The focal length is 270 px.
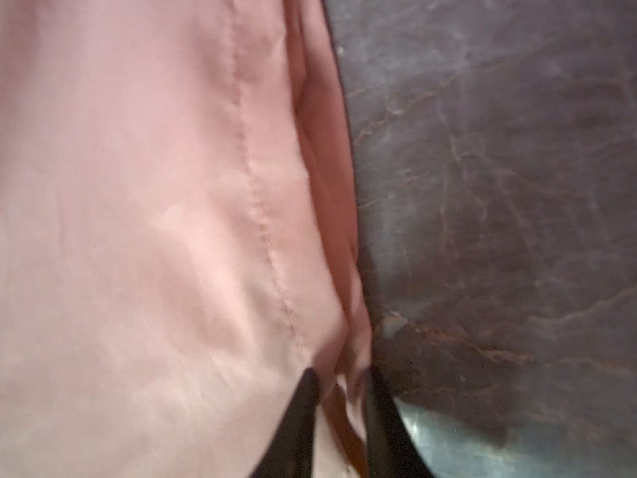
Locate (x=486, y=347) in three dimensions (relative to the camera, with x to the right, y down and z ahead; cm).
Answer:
(5.6, 3.4, 8.6)

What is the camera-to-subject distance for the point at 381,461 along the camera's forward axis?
6.0 centimetres

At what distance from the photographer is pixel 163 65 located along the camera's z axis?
0.091 metres

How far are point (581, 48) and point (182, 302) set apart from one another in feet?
0.489

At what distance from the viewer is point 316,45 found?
9.6 cm

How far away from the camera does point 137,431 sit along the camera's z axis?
4.43 inches

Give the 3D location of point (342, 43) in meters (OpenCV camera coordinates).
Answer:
(0.009, -0.066, 0.095)

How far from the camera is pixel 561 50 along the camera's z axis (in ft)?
0.239

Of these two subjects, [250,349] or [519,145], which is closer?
[519,145]

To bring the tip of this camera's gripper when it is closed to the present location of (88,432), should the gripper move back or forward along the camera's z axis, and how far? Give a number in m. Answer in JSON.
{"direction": "forward", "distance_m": 0.027}

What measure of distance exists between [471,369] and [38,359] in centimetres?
18.4

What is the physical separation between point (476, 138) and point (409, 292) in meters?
0.053

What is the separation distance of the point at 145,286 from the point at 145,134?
52mm

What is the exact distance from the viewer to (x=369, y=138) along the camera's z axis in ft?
0.313

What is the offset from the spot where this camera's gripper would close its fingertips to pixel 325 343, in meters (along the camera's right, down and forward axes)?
(-0.003, -0.013, 0.003)

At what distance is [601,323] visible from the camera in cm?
7.4

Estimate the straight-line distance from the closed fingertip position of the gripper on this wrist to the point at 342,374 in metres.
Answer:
0.005

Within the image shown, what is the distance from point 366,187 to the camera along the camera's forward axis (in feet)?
0.319

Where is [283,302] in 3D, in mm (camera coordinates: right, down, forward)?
(-13, 22, 103)

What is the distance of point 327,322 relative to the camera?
98mm

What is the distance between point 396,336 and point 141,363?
9.8 centimetres

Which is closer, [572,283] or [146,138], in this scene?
[572,283]

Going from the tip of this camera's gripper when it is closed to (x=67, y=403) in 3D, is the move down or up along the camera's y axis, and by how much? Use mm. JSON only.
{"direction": "down", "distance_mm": 19}

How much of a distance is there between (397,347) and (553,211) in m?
0.065
